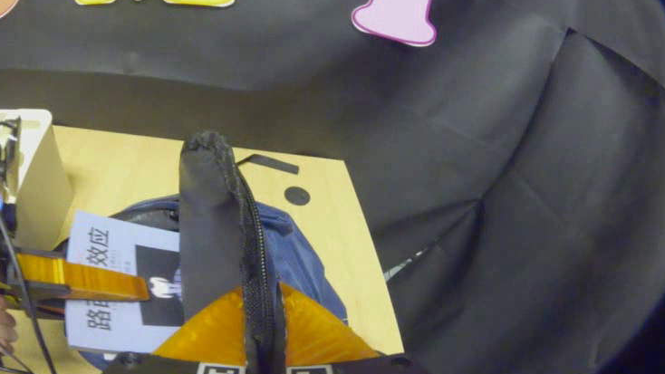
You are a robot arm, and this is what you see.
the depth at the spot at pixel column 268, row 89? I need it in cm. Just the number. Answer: 58.7
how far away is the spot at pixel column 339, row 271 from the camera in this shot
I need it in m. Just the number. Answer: 0.540
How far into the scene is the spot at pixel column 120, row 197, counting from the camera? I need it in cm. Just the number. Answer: 49.2
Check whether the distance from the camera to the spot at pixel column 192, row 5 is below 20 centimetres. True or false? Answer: False
